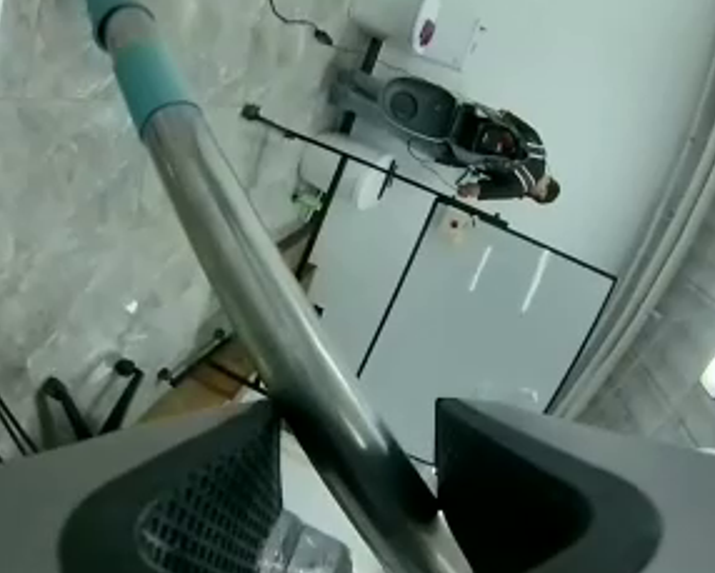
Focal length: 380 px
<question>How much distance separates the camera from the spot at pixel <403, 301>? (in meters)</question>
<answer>Measured from the camera, the spot at pixel <403, 301> is 1.688 m away.</answer>
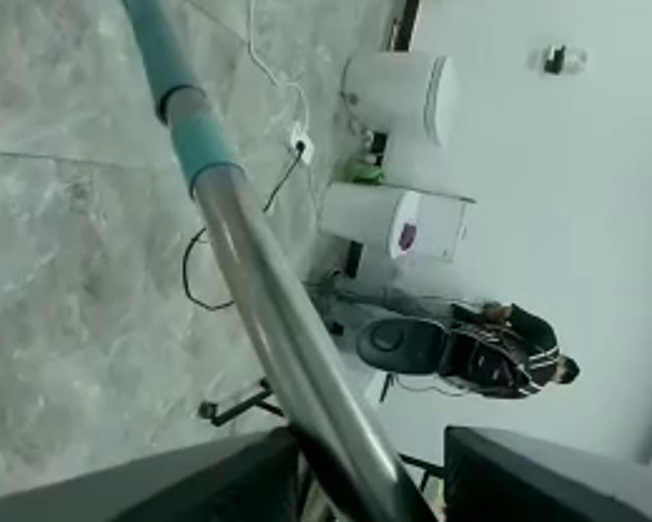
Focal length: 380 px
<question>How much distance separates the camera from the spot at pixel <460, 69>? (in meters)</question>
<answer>Measured from the camera, the spot at pixel <460, 69> is 2.231 m away.</answer>
